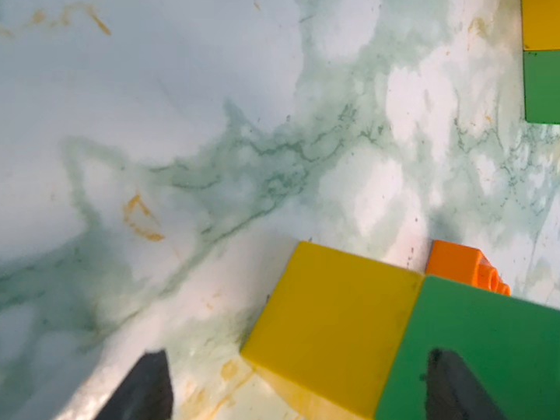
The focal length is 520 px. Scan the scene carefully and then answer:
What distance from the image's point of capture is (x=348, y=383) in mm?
122

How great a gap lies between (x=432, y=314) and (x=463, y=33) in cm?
14.3

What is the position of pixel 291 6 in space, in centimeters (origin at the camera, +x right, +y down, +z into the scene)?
(0.3, -5.2, 13.5)

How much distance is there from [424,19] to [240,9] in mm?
97

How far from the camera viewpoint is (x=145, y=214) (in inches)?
4.42

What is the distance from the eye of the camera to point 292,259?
0.148 meters

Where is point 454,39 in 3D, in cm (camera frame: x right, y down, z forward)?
(7.4, -6.8, 21.2)

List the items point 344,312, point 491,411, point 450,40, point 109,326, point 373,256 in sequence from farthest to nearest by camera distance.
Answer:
point 450,40 → point 373,256 → point 344,312 → point 109,326 → point 491,411

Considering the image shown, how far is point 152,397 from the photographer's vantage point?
0.093 meters

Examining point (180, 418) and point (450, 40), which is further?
point (450, 40)

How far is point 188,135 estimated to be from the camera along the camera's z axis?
4.61 inches

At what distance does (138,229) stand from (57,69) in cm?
3.5

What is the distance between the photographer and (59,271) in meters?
0.101

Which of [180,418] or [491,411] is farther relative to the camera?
[180,418]

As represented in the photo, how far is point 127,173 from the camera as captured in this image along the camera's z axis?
0.107m

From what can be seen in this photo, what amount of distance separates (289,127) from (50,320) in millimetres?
72

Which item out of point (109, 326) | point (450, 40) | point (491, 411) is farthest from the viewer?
point (450, 40)

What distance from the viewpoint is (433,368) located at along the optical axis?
0.098 metres

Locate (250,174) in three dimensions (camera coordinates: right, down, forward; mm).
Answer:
(-7, -9, 134)

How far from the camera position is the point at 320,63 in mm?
148

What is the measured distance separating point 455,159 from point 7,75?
183 millimetres

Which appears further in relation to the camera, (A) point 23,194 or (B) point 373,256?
(B) point 373,256

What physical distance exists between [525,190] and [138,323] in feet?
0.823
